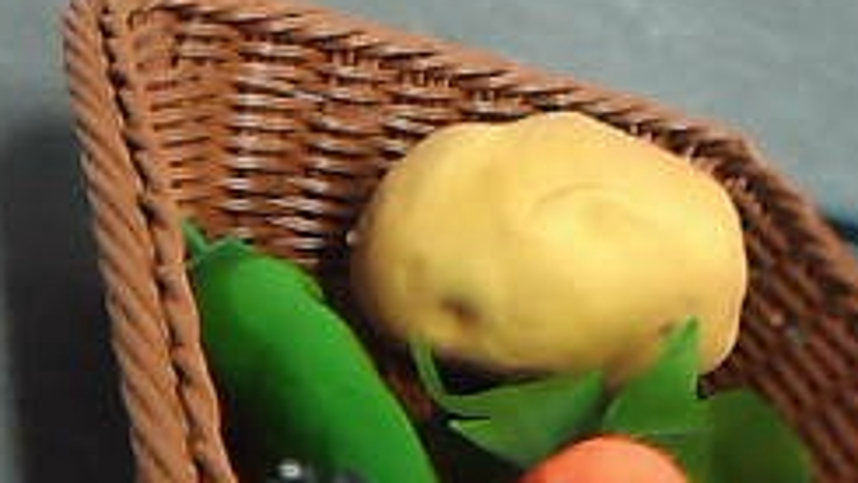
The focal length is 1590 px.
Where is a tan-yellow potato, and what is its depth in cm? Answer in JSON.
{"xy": [548, 239], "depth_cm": 34.1}
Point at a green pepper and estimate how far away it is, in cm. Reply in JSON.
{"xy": [288, 362], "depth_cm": 30.0}
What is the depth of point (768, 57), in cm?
69.4
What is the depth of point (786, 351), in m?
0.379
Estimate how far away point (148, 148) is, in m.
0.292
